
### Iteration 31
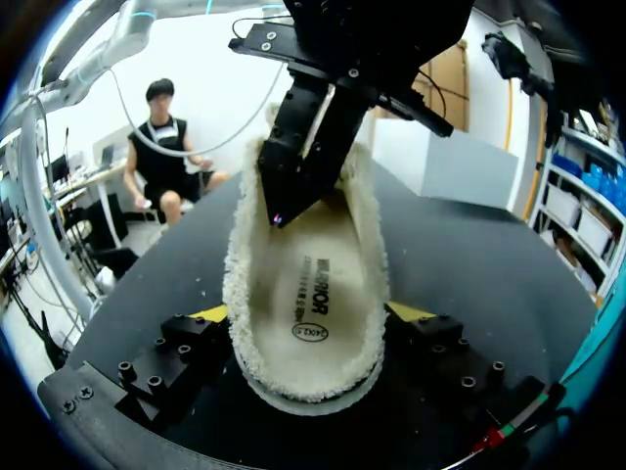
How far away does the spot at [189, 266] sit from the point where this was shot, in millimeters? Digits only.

165

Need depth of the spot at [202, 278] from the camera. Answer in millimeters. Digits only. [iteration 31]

153

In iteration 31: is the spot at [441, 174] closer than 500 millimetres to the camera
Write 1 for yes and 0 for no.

1


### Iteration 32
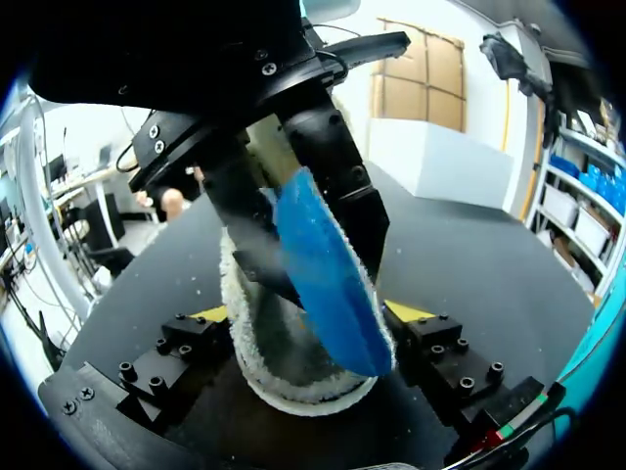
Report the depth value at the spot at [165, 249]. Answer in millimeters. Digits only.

184

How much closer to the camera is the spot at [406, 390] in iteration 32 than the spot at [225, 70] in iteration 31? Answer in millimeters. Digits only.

1054


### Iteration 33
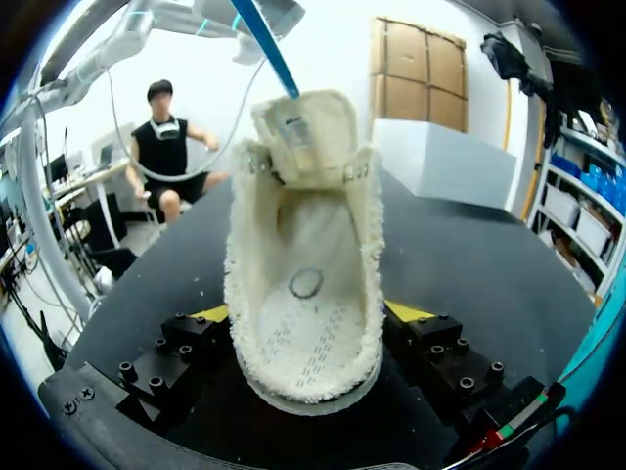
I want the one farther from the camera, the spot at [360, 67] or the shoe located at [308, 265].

spot at [360, 67]


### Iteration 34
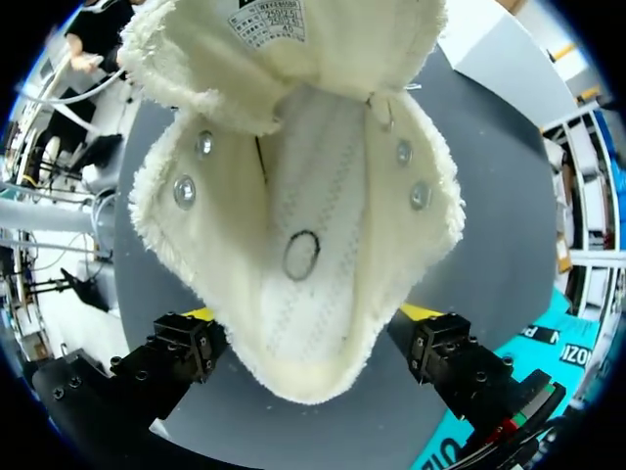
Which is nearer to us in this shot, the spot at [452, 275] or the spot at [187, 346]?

spot at [187, 346]

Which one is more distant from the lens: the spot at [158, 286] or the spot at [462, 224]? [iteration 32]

spot at [462, 224]


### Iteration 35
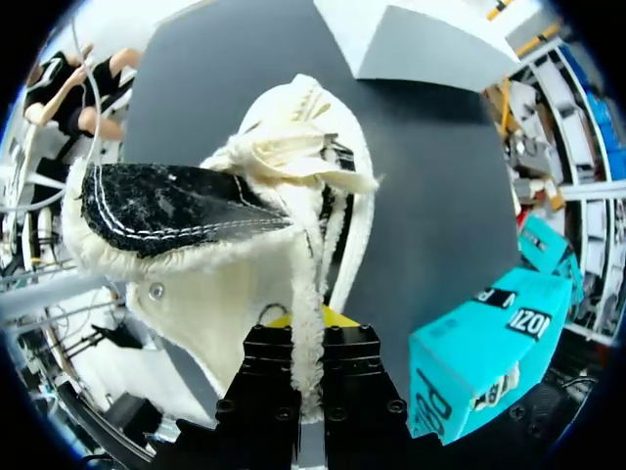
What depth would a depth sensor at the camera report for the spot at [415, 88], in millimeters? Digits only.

238

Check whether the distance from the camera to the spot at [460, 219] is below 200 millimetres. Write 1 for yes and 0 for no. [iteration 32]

0

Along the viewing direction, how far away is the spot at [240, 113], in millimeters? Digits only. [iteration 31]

1328

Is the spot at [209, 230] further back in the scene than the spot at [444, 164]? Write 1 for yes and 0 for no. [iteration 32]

0

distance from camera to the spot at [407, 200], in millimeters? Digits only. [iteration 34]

68

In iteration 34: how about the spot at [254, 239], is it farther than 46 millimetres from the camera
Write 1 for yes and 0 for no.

1

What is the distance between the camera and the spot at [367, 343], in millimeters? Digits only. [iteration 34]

88

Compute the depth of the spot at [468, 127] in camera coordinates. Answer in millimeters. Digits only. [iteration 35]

247

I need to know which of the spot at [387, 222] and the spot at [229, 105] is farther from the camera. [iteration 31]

spot at [229, 105]

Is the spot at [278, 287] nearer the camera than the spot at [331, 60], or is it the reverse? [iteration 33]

spot at [278, 287]

